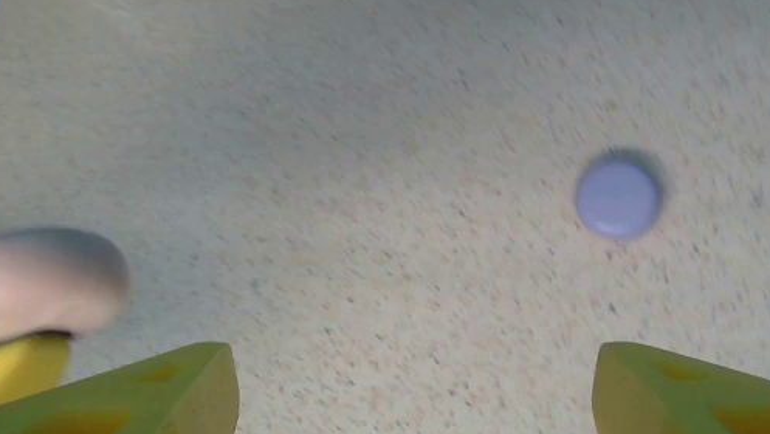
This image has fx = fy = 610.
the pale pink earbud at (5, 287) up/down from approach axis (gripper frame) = Down: 0.02 meters.
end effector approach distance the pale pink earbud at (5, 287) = 0.04 meters.
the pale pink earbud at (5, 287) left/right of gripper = Left.
